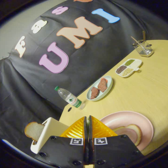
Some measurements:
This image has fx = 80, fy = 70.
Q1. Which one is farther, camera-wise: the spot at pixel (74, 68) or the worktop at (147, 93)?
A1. spot at pixel (74, 68)

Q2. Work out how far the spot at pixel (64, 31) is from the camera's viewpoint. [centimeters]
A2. 56.5

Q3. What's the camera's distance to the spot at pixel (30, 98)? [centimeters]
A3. 71.8

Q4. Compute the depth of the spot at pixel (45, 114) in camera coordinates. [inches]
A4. 28.9

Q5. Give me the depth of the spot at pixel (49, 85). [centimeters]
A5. 84.4

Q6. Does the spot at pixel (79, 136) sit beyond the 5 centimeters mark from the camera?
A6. Yes

